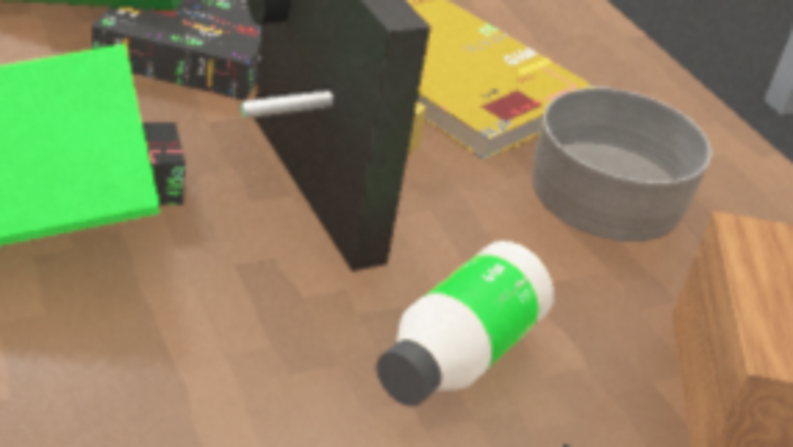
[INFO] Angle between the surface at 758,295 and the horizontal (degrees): 0
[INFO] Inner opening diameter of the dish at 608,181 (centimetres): 10.3
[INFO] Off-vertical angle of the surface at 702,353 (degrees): 0
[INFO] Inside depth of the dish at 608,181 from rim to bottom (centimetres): 4.2
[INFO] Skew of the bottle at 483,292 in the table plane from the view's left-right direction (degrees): 53
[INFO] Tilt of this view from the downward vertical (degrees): 53
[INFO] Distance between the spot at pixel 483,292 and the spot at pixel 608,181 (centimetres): 14.5
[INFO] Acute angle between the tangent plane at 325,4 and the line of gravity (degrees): 0
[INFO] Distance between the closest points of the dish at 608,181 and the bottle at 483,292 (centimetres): 9.7
